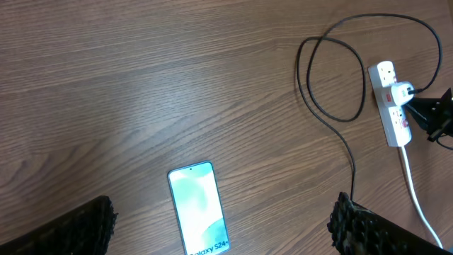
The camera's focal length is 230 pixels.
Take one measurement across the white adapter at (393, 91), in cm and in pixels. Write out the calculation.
Actual size ≈ 20.4 cm
Opposite edges: (386, 61), (407, 142)
Size in the image = sqrt((407 - 386)^2 + (142 - 61)^2) = 84 px
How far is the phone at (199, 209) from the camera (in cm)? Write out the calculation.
Actual size ≈ 7.3 cm
Opposite edges: (177, 215), (220, 205)
Size in the image = sqrt((220 - 177)^2 + (215 - 205)^2) = 44 px
Depth = focal length * actual size / size in the image = 230 * 7.3 / 44 = 38.2 cm
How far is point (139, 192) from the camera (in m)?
0.355
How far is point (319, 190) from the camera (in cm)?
48.3
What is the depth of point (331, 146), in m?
0.500
